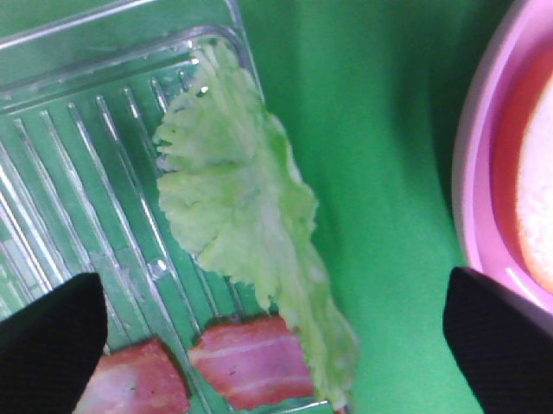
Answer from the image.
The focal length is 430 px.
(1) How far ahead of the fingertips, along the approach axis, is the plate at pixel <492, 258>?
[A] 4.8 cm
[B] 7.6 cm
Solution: A
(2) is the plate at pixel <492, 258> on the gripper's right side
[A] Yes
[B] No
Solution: A
